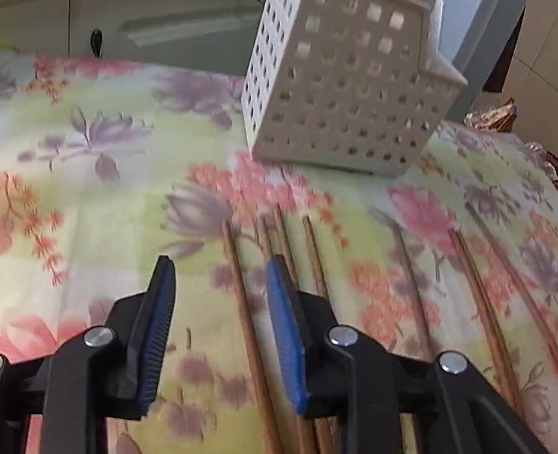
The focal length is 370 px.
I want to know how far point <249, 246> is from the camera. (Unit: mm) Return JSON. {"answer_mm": 224}
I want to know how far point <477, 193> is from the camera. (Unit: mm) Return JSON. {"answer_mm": 358}
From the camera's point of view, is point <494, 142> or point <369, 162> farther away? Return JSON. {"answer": "point <494, 142>"}
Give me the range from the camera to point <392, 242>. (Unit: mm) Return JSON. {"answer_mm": 267}
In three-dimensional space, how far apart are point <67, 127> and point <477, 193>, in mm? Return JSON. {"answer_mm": 392}
